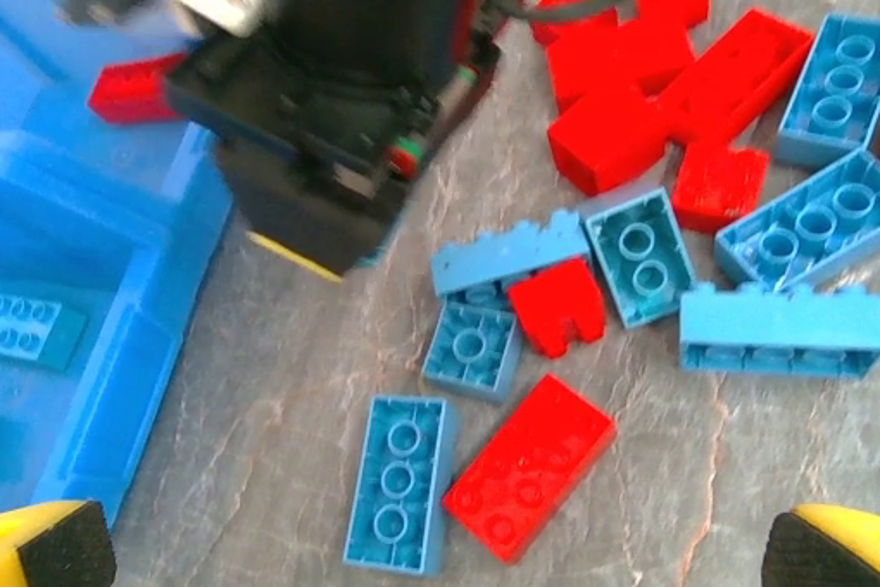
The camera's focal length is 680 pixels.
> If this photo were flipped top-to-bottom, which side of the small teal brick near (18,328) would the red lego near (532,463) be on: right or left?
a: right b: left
a
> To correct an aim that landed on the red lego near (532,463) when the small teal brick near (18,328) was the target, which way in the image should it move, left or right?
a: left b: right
a
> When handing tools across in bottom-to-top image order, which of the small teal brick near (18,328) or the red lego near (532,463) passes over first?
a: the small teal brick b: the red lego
b
